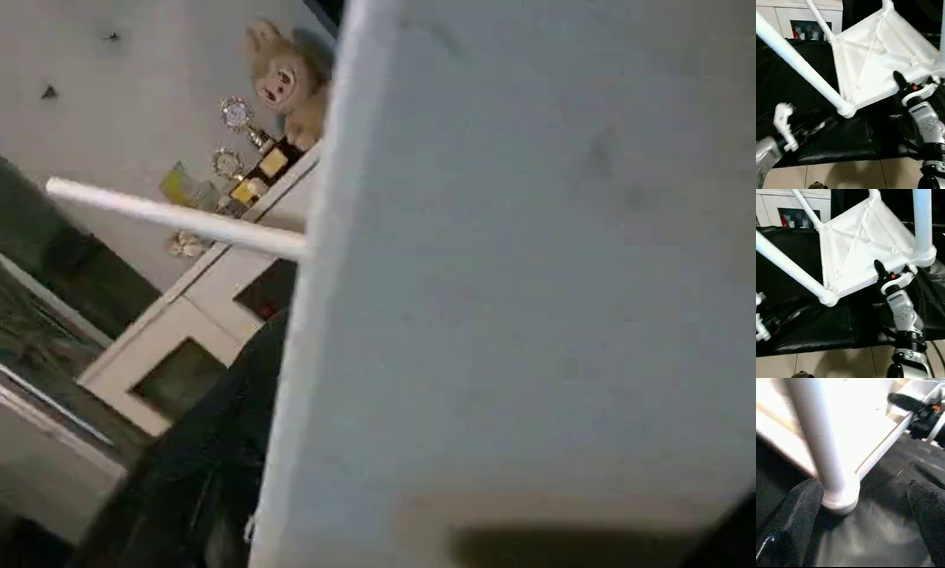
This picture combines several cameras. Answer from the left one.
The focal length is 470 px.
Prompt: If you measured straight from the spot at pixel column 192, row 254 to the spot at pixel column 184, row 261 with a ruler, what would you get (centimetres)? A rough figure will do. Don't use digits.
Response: seven centimetres

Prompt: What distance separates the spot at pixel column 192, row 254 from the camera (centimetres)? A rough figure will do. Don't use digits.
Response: one hundred centimetres

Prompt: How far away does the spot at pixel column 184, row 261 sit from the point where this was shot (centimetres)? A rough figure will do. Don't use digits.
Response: one hundred seven centimetres

